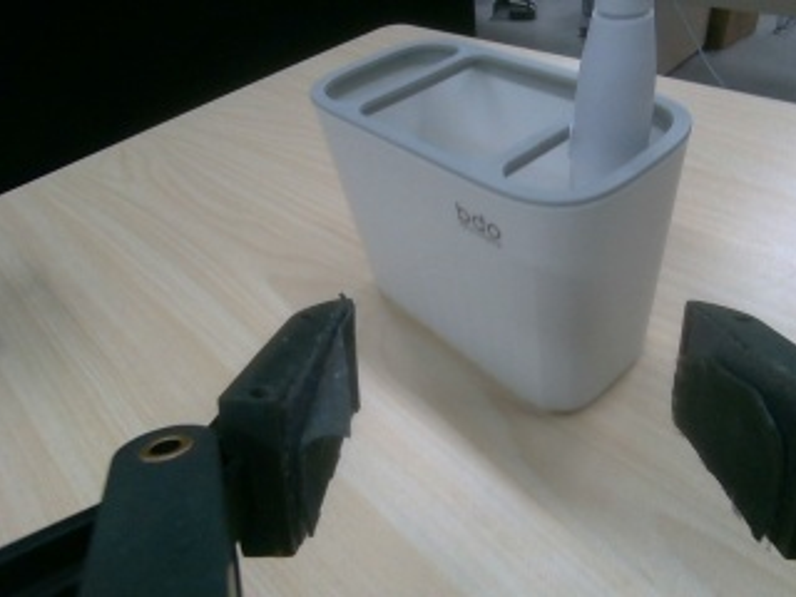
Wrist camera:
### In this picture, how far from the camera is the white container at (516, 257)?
17.1 centimeters

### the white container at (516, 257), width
13.7 centimeters

